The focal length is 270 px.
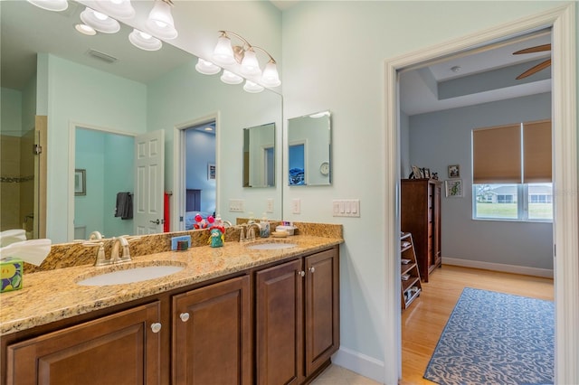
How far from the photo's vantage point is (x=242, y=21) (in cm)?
208

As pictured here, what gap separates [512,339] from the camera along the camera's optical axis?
7.62 ft

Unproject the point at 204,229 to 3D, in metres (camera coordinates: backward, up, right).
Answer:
(-1.79, -0.24, -0.55)

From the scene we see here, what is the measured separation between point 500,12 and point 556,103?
576mm

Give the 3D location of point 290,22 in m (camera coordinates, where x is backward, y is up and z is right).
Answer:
(-2.36, 1.47, 0.01)

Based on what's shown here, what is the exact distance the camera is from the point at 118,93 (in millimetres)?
1438

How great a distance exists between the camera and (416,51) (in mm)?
1728

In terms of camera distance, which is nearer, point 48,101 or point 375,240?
point 48,101

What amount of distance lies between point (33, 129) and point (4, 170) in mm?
204

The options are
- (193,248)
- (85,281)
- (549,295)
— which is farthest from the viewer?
(549,295)

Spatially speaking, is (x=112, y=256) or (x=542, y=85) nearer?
(x=112, y=256)

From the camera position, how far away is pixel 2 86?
41.5 inches

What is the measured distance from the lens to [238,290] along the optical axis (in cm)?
125

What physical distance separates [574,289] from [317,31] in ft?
7.41

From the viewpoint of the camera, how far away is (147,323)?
930mm

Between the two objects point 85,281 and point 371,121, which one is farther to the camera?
point 371,121

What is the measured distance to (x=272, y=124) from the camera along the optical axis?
2.39 metres

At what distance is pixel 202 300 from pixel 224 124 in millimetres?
1366

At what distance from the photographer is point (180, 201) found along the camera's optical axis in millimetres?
1744

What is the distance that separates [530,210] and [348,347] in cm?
414

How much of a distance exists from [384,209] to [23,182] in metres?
1.86

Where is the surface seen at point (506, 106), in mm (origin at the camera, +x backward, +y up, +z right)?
(-4398, 1391, 3489)

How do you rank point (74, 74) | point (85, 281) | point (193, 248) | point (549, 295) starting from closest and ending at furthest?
point (85, 281), point (74, 74), point (193, 248), point (549, 295)
